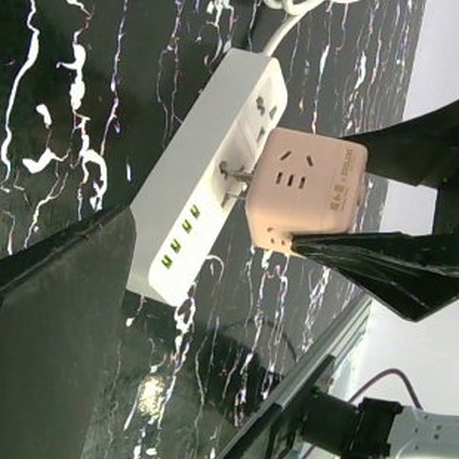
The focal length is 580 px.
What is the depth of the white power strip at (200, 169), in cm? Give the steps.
Actual span ≈ 16.0 cm
Edge pixels: (136, 292), (261, 55)
Span in the image = √((261 − 136)² + (292 − 55)²) = 268 px
Depth = focal length × actual span ÷ span in the image = 580 × 16.0 ÷ 268 = 34.6 cm
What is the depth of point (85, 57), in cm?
25.6
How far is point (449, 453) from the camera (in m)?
0.588
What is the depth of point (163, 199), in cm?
31.1
